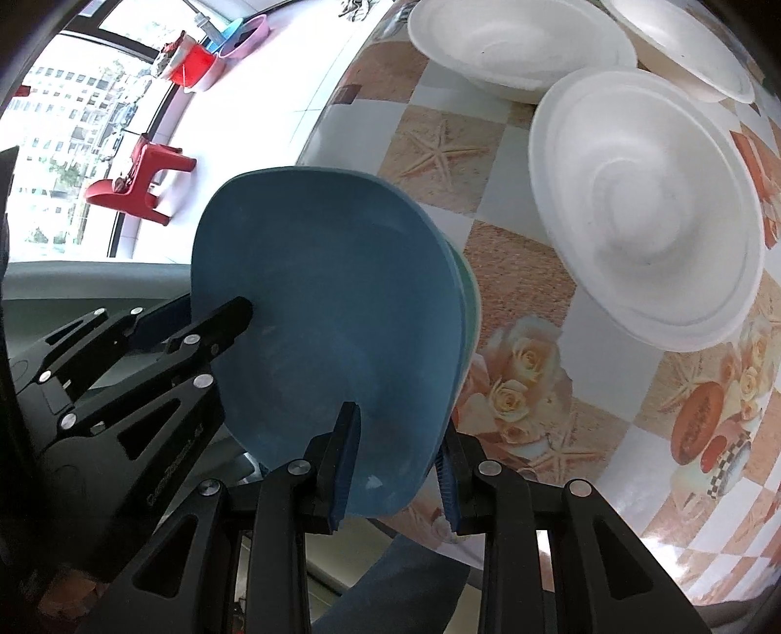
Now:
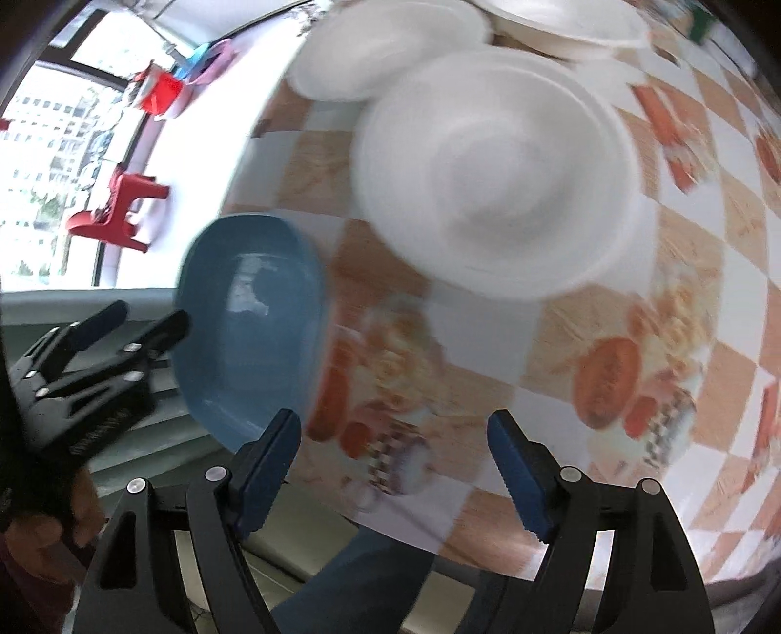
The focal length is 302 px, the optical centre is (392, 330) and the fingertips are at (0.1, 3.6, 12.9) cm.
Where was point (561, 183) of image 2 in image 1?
[690, 227]
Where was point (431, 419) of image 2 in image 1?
[546, 453]
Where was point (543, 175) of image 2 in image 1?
[675, 215]
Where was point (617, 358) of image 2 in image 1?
[708, 401]
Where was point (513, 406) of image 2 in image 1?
[623, 442]
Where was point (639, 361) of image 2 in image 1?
[722, 404]
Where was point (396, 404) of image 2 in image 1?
[512, 436]
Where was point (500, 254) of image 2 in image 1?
[635, 290]
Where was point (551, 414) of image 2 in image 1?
[651, 450]
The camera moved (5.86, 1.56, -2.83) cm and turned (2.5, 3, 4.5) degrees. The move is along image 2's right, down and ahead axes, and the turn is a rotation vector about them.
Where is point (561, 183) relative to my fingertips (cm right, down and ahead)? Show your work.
In image 1: (690, 227)
Lens distortion: too large to triangulate
Estimated depth ≈ 13.4 cm
Right of the camera ≈ 9.4 cm
Down from the camera ≈ -8.2 cm
Offset = (right, down, depth) - fingertips = (9.4, -8.2, 13.4) - (0.1, 3.6, 12.9) = (9.3, -11.8, 0.5) cm
Between the fingers? no
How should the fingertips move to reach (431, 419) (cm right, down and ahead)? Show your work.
In image 1: (546, 453)
Lens distortion: too large to triangulate
Estimated depth ≈ 17.0 cm
Right of the camera ≈ 2.3 cm
Down from the camera ≈ 5.2 cm
Offset = (right, down, depth) - fingertips = (2.3, 5.2, 17.0) - (0.1, 3.6, 12.9) = (2.2, 1.6, 4.1) cm
Between the fingers? no
